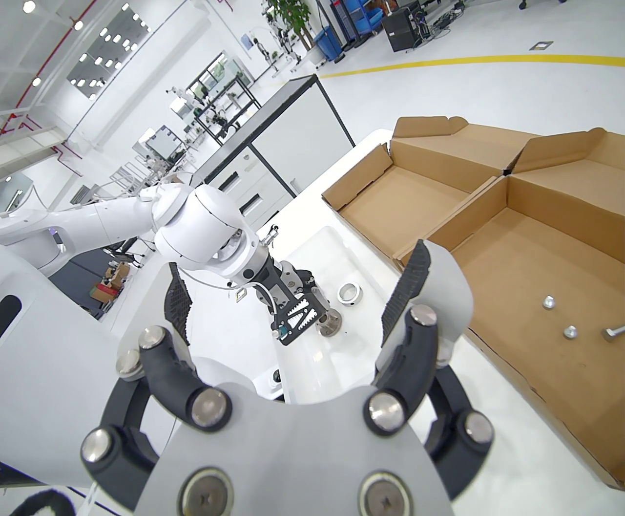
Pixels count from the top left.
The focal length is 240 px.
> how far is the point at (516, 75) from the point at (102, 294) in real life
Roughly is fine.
5.8 m
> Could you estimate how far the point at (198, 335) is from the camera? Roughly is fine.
1.9 m
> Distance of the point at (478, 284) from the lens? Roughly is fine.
0.3 m
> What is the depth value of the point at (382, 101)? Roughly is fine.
2.4 m
